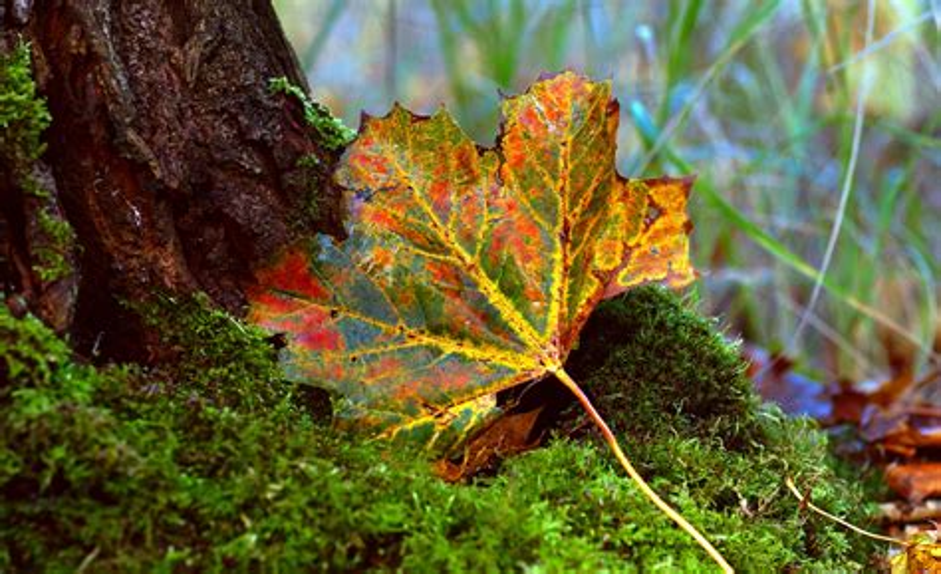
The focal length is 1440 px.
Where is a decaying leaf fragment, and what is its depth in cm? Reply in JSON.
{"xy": [473, 265], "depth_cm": 40.9}
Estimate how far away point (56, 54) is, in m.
0.387
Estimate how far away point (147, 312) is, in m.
0.398
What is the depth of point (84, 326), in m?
0.390
